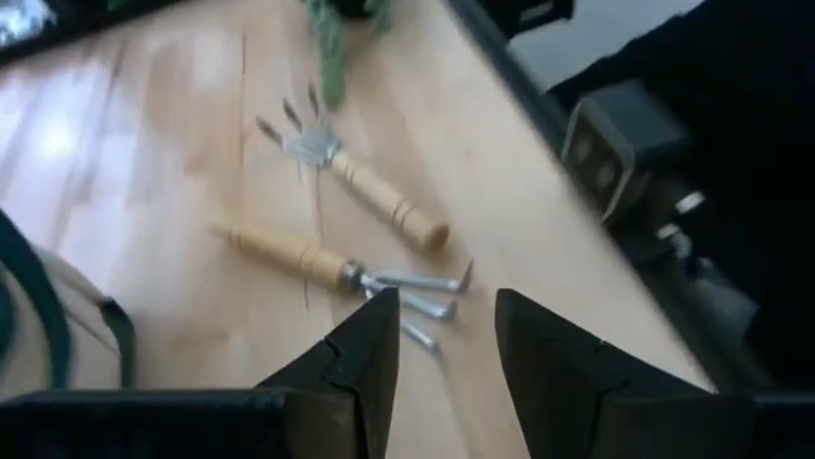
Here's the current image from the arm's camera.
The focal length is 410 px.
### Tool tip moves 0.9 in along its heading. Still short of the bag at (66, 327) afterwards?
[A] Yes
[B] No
A

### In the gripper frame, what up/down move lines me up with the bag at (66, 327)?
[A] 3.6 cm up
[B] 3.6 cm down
B

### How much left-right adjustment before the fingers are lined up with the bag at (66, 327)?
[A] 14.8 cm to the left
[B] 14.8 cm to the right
A

